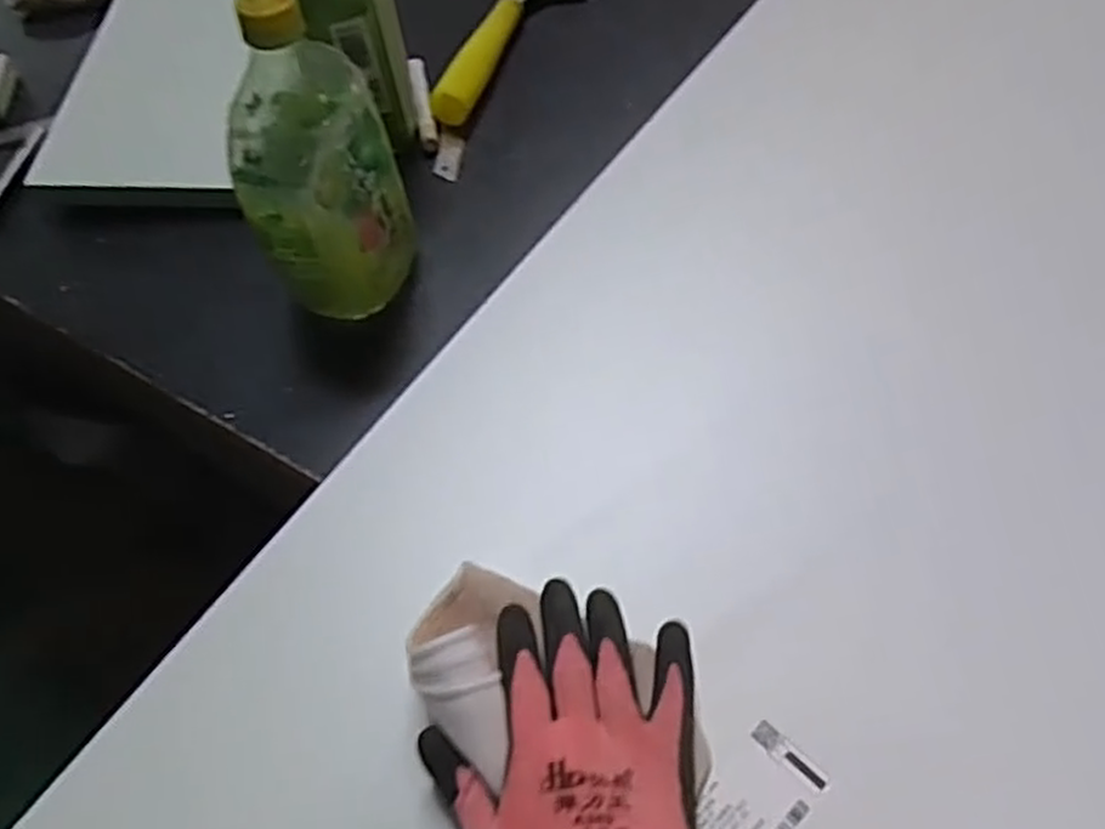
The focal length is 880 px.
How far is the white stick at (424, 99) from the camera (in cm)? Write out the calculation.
Endpoints: (415, 57), (431, 152)
True size ~ 7.2 cm
Apparent size = sqrt((431 - 415)**2 + (152 - 57)**2) = 96 px
Distance from the camera = focal length * true size / apparent size = 880 * 7.2 / 96 = 66.0 cm
